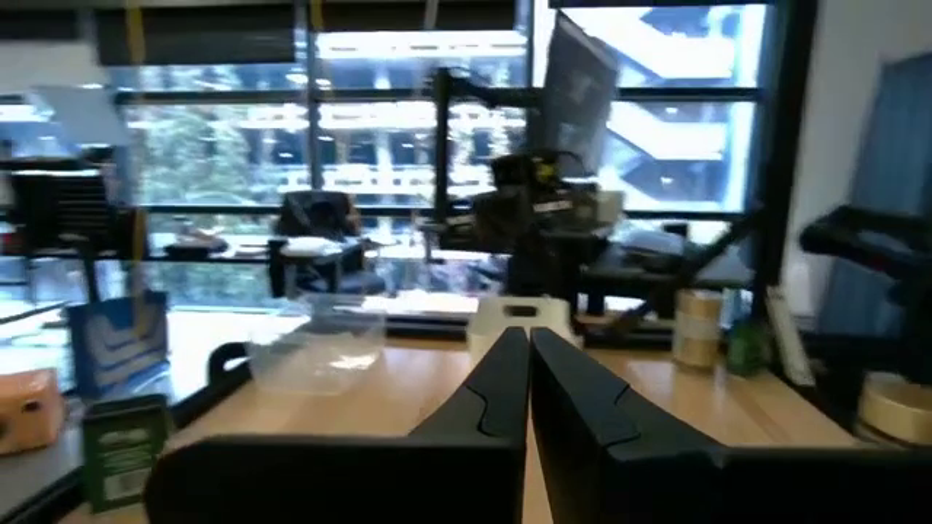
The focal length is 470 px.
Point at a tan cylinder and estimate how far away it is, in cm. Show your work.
Pixel: (696, 332)
Opposite edges: (694, 367), (700, 290)
Size in pixels = √((700 − 694)² + (367 − 290)²) = 77 px
Physical size ≈ 10.6 cm
Distance from the camera = focal length × physical size / size in pixels = 470 × 10.6 / 77 = 64.7 cm
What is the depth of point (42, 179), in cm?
210.3
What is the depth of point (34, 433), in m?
1.987
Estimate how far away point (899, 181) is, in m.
2.019
